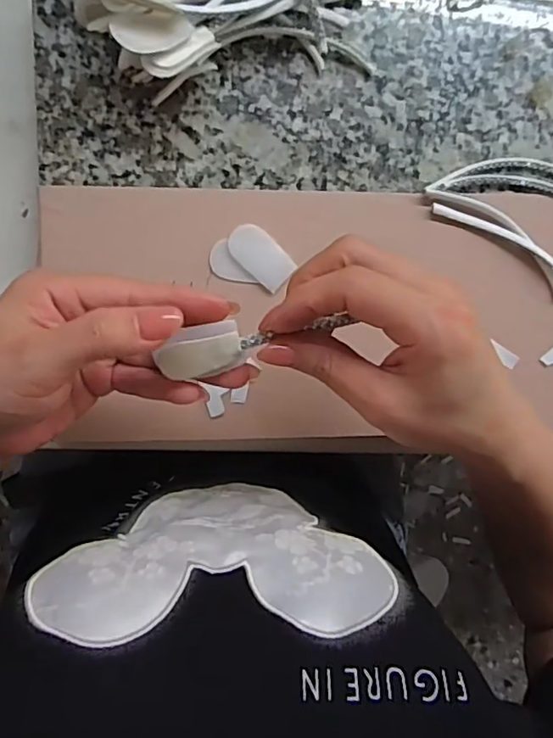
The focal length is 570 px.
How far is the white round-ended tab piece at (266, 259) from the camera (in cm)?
36.0
